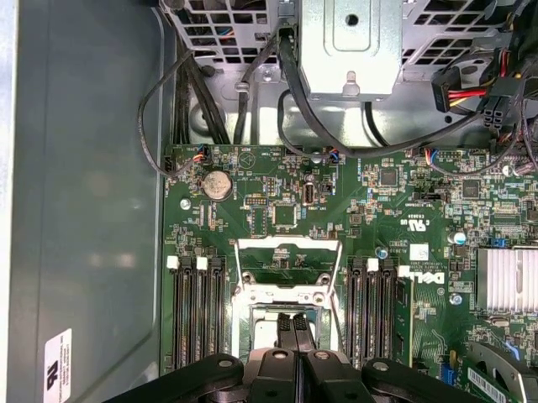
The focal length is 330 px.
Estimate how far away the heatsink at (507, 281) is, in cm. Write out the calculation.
True span ≈ 4.3 cm
Opposite edges: (507, 249), (507, 311)
Span in the image = 311 − 249 = 62 px
Depth = focal length × true span / span in the image = 330 × 4.3 / 62 = 22.9 cm
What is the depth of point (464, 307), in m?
0.239
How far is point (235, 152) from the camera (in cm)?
24.7
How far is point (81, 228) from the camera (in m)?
0.152
